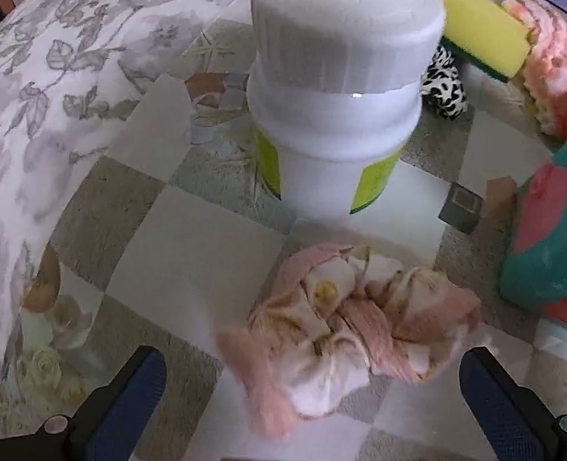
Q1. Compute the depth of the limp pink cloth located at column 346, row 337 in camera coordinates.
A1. about 113 mm

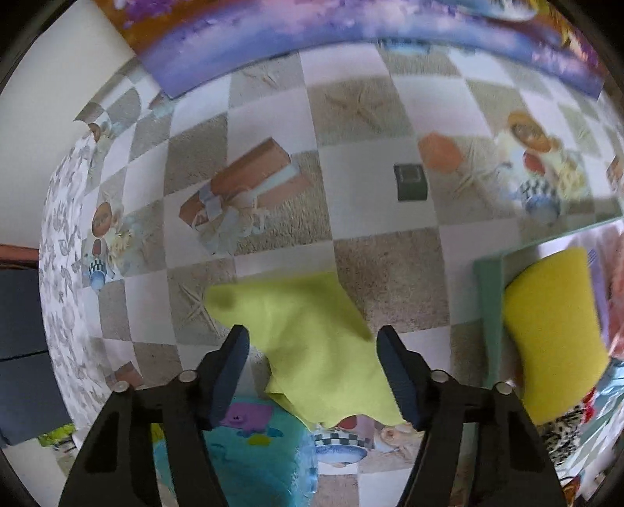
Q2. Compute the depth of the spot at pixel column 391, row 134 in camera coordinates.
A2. about 134 mm

